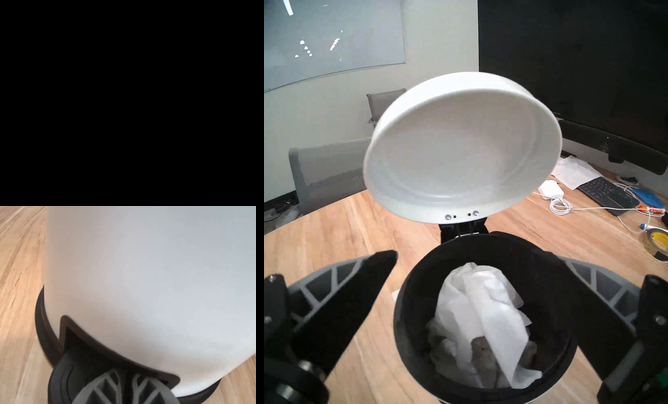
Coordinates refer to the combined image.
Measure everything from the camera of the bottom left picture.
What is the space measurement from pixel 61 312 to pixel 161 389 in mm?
65

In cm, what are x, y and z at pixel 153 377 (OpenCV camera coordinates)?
(1.3, 3.7, 9.5)

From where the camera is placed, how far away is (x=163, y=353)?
0.277 ft

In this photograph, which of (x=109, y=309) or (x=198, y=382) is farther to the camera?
(x=198, y=382)

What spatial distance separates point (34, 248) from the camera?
21.4 cm

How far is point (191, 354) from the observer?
3.28 inches

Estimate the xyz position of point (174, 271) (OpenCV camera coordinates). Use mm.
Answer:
(14, -11, 60)

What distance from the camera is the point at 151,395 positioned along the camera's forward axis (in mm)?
83

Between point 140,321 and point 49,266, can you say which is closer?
point 140,321

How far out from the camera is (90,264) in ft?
0.239

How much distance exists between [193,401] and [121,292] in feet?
0.333

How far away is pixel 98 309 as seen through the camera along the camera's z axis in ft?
0.271

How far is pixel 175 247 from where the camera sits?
5.6cm

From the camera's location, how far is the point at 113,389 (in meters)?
0.085

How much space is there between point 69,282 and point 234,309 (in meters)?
0.068

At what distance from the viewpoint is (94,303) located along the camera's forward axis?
0.082 metres

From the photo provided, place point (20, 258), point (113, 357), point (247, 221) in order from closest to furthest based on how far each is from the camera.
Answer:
point (247, 221)
point (113, 357)
point (20, 258)

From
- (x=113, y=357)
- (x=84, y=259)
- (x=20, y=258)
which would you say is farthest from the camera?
(x=20, y=258)

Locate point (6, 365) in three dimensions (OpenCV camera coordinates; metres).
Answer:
(-0.080, 0.039, 0.116)

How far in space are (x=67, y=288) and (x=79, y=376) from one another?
47mm

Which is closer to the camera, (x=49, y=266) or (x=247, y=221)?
(x=247, y=221)

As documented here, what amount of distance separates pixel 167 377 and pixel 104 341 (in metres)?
0.038

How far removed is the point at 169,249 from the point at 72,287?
0.157ft
